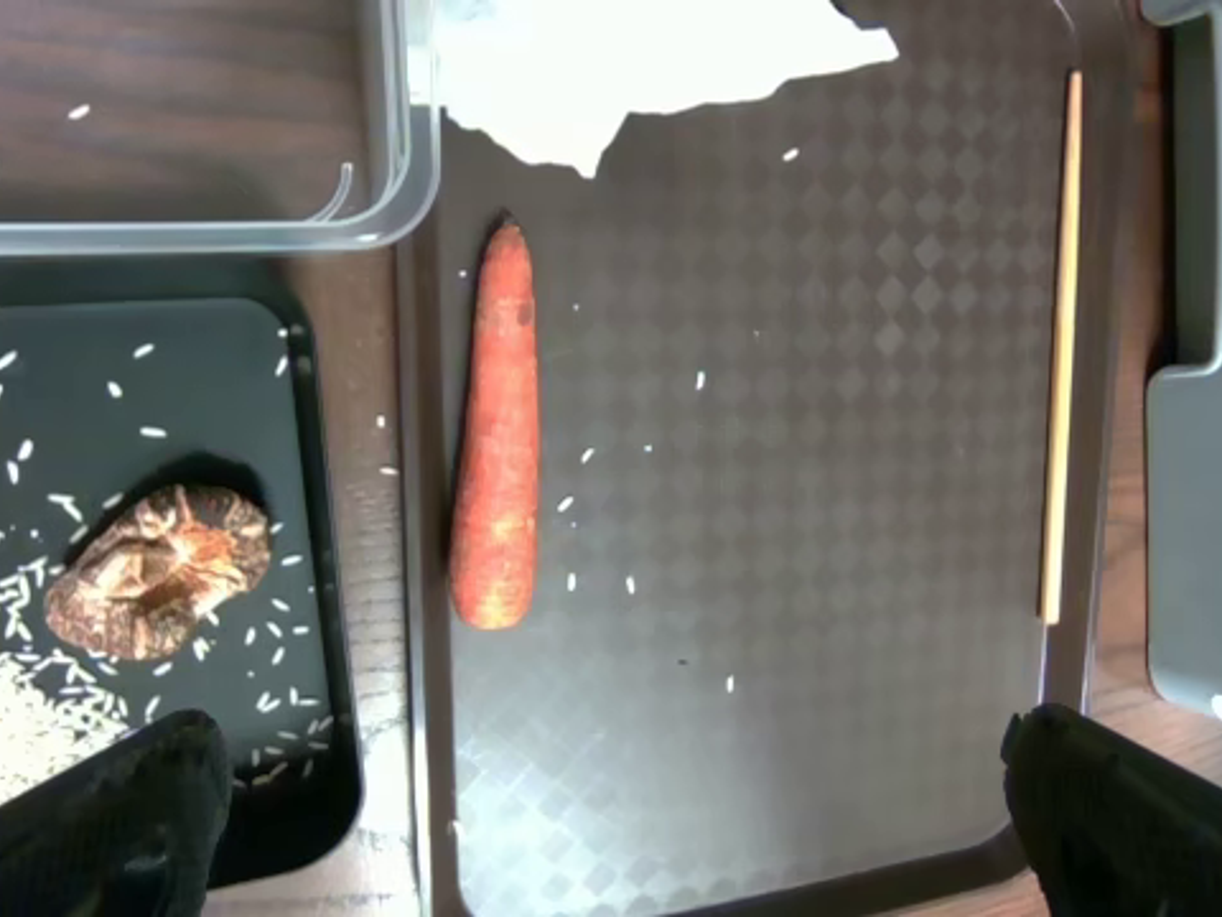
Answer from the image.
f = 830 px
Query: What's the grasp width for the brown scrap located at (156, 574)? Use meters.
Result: 0.040 meters
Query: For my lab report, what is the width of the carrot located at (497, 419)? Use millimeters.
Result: Something like 26 millimeters.
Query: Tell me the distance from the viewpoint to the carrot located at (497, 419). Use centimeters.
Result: It's about 27.7 centimeters away.
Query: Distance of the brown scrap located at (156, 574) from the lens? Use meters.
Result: I'd say 0.250 meters.
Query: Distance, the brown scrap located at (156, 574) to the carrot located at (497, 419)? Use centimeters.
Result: Estimated: 11.4 centimeters.
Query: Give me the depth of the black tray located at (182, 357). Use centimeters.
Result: Close to 25.9 centimeters.
